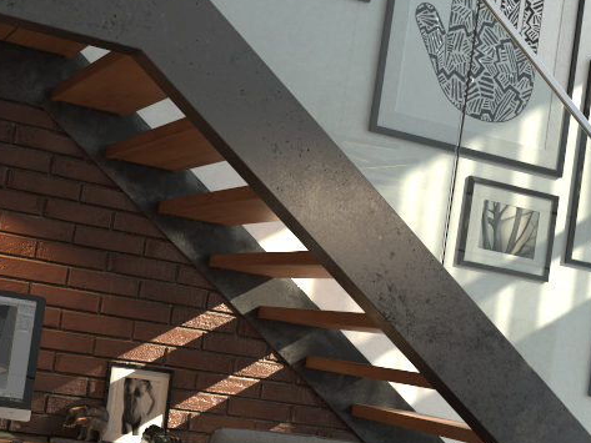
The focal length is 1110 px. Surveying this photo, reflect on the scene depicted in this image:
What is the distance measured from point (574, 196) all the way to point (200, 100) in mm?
1417

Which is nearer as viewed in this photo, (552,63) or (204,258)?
(204,258)

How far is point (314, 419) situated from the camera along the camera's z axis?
4.70 m

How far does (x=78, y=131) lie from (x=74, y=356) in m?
0.87

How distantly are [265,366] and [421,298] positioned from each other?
4.08ft

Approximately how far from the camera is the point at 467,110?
3698 mm

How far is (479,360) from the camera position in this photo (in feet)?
11.9

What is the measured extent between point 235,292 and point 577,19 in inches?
85.7

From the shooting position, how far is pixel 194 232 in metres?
4.48

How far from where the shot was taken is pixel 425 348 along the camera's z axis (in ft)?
11.6

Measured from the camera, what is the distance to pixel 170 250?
4443 millimetres

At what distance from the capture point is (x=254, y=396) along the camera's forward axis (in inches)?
180

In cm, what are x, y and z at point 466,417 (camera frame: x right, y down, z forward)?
(56, 65, 366)

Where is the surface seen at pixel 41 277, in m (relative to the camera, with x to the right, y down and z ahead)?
(-0.97, 0.22, 4.20)

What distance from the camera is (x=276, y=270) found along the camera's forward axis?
4.16 metres

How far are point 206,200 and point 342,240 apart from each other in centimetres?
71

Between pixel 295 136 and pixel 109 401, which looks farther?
pixel 109 401

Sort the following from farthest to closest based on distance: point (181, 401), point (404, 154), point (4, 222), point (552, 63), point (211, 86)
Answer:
point (552, 63), point (181, 401), point (4, 222), point (404, 154), point (211, 86)

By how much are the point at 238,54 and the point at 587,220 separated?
1415mm

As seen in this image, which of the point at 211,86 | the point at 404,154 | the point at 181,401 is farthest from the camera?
the point at 181,401

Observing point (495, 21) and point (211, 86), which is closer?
point (211, 86)

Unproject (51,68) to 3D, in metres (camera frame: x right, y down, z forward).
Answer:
(-0.94, -0.59, 4.24)

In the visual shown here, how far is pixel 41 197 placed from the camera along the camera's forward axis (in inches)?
166
